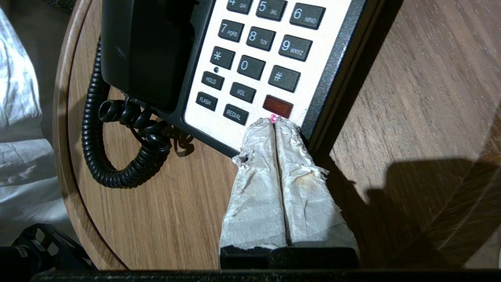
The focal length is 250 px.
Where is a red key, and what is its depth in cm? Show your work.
Location: (277, 106)
Edges: (264, 101), (291, 111)
Size in the image = sqrt((291 - 264)**2 + (111 - 101)**2) = 29 px
Physical size ~ 1.5 cm
Distance = focal length * physical size / size in the image = 250 * 1.5 / 29 = 12.9 cm
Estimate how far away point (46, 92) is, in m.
0.431
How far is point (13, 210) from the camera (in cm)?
46.6
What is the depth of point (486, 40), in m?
0.118
